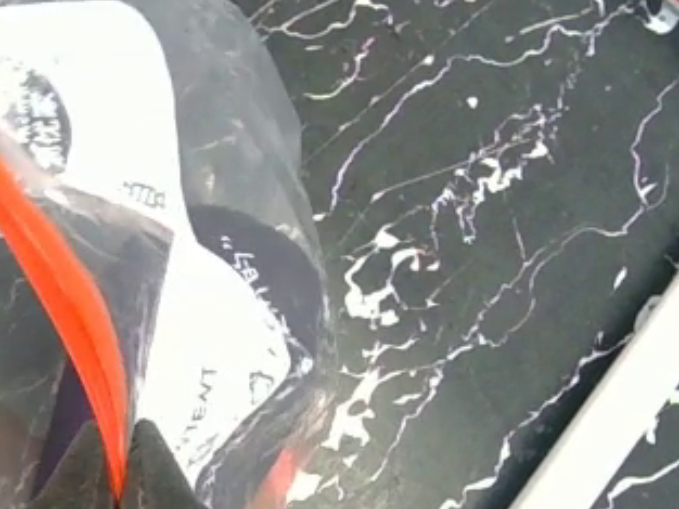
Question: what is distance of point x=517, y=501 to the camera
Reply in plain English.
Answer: The distance between the lens and point x=517, y=501 is 41.6 centimeters.

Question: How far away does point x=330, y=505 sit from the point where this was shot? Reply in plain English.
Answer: Measured from the camera, point x=330, y=505 is 40.7 centimeters away.

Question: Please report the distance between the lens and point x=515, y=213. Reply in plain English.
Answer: Point x=515, y=213 appears at a camera distance of 44.5 centimeters.

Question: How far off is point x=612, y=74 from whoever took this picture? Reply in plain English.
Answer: The image puts point x=612, y=74 at a depth of 46.5 centimeters.

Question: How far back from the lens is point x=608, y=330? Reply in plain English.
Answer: The depth of point x=608, y=330 is 45.1 centimeters.

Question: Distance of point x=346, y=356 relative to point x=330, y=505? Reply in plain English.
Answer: Measured in 3D, the distance from point x=330, y=505 to point x=346, y=356 is 6.5 centimeters.

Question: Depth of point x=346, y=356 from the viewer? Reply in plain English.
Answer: From where the picture was taken, point x=346, y=356 is about 41.6 centimeters away.

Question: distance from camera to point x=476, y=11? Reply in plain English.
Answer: The camera depth at point x=476, y=11 is 45.0 centimeters.

